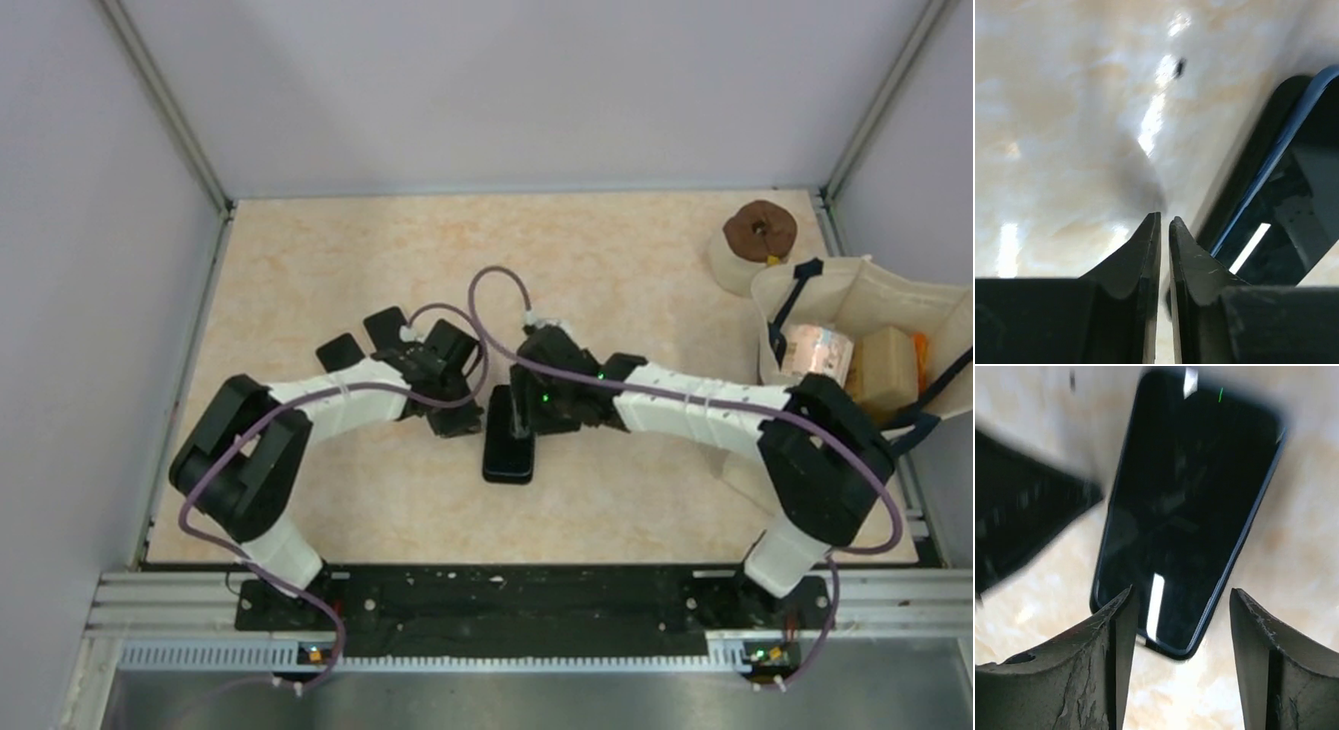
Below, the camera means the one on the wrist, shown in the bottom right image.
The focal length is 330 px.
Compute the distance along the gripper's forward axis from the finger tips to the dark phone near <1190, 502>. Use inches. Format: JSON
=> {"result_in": 2.0}
